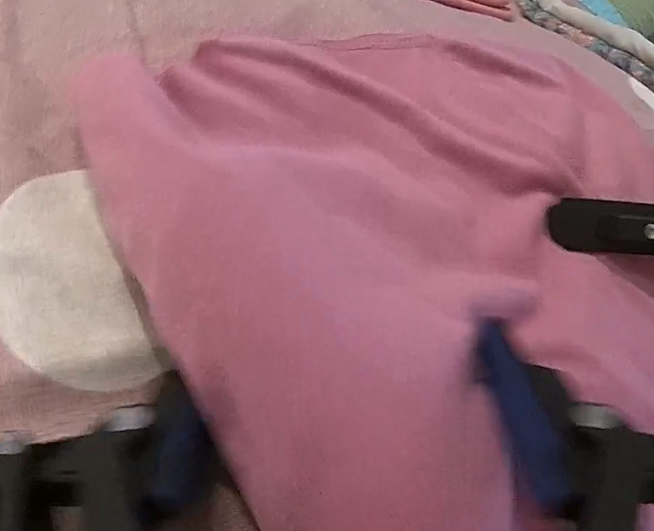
Measured from the camera, the closer of the pink garment at pixel [357, 205] and the point at [346, 286] is the point at [346, 286].
The point at [304, 159] has a depth from the camera of 0.128 m.
The estimated depth of the point at [316, 301] from the camera is 0.095 m.
The z-distance from the camera to the point at [365, 238] is 0.118 m.
The pink garment at pixel [357, 205] and the point at [365, 238] are 0.012 m apart.
Between the point at [371, 433] and the point at [120, 59], the lens is nearest to the point at [371, 433].
